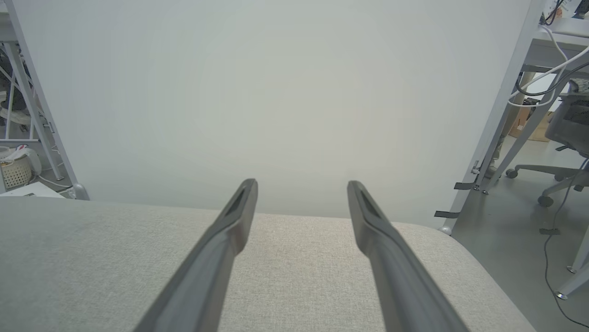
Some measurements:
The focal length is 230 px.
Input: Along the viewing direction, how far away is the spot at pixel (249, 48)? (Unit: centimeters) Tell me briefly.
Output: Maybe 43.7 cm.
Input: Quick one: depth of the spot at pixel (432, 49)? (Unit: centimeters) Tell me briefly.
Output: Approximately 40.6 cm.
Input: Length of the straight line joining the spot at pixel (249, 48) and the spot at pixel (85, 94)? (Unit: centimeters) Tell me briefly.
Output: Estimated: 40.5 cm.
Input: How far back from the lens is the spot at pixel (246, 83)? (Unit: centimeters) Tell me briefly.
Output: Estimated at 46.6 cm.
